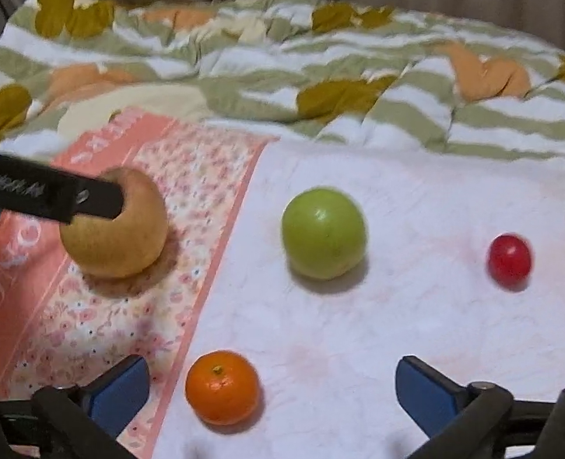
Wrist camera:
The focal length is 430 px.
**Question:** How much farther into the scene does the spot at pixel x=499, y=86 lie than the spot at pixel x=111, y=307 in inches? Number only.
**Answer:** 21.4

**Question:** Please determine whether the spot at pixel x=333, y=450 is closer to the camera than the spot at pixel x=97, y=290.
**Answer:** yes

**Question:** I'd like the distance from the camera to the spot at pixel x=55, y=356. (in inches) Number only.
**Answer:** 9.2

**Question:** The spot at pixel x=488, y=248 vs the spot at pixel x=298, y=110, which is nearer the lens?
**Answer:** spot at pixel x=488, y=248

**Question:** Give the 3D distance separating the spot at pixel x=499, y=86 and the spot at pixel x=333, y=450. (in inches) Number only.
**Answer:** 33.6

